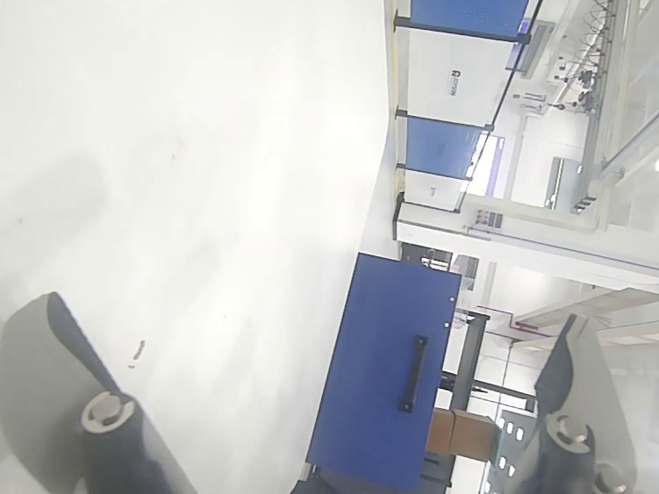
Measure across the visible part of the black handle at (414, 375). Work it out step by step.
Real span ≈ 14.0 cm
Endpoints: (406, 412), (423, 335)
Span in the image = √((423 - 406)² + (412 - 335)²) = 79 px
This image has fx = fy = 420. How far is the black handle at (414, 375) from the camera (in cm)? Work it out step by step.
Depth = focal length · real span / span in the image = 420 · 14.0 / 79 = 74.4 cm
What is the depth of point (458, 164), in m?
5.621
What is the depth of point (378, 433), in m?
0.755
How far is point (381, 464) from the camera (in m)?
0.746
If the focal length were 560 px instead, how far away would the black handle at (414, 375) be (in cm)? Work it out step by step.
Depth = focal length · real span / span in the image = 560 · 14.0 / 79 = 99.2 cm
